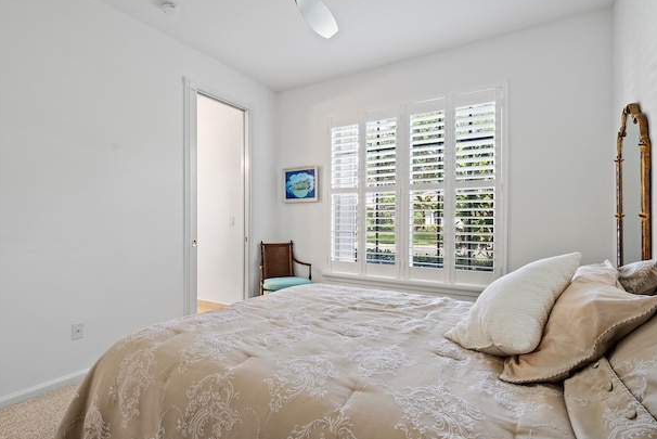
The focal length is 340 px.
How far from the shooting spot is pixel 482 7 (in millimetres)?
2647

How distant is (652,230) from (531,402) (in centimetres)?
163

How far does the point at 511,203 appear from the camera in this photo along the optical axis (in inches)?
120

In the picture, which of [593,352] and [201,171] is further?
[201,171]

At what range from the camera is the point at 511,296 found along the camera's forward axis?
49.3 inches

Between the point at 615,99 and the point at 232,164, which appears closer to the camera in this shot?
the point at 615,99

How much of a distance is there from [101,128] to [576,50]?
3.77 metres

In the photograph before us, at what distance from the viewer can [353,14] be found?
107 inches

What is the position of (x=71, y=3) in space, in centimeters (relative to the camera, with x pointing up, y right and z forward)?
(150, -179, 235)

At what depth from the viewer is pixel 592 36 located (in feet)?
9.03

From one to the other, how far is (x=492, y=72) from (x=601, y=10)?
2.70 feet

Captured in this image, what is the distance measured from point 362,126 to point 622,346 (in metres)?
3.18

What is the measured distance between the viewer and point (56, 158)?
2289 mm

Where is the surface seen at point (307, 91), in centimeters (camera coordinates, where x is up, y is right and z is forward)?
(155, -26, 415)

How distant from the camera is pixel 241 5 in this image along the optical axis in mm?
2586

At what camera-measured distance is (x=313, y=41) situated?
3127 mm

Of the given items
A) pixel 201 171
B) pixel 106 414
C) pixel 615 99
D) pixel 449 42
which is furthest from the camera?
pixel 201 171

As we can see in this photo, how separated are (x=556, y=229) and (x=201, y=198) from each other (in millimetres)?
4074

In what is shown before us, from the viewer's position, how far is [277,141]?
4360 millimetres

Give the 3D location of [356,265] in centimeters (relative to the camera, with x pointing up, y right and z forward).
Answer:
(-50, 30, 380)

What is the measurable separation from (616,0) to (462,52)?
3.61ft

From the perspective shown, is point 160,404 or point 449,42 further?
point 449,42

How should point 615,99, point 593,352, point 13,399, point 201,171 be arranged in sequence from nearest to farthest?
point 593,352 → point 13,399 → point 615,99 → point 201,171
